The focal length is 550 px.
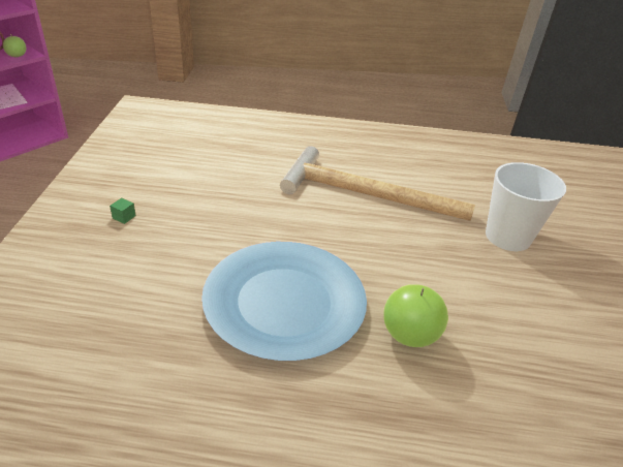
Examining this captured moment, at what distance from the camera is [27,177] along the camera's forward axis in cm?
210.8

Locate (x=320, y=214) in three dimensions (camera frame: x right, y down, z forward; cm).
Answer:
(1.4, -2.8, 81.7)

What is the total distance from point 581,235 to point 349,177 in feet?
1.143

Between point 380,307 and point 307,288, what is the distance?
9.3cm

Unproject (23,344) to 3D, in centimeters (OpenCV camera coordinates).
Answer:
(-31.9, 12.3, 59.4)

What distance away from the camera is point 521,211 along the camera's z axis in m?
0.729

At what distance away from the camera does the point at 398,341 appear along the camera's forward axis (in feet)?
2.041

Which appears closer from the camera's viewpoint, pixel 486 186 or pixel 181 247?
pixel 181 247

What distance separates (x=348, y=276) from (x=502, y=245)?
23.8 cm

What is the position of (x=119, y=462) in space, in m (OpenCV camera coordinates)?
(-0.179, 0.213, 0.500)

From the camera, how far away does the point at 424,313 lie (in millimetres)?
594

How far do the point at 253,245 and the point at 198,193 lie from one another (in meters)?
0.162

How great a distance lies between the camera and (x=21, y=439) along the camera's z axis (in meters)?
0.509

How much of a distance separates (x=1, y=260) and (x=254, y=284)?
330mm

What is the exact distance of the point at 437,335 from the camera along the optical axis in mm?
604

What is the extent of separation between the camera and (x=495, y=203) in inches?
29.80

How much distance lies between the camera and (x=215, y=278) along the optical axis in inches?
26.67

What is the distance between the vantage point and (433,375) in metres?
0.605

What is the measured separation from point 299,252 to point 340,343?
160 mm
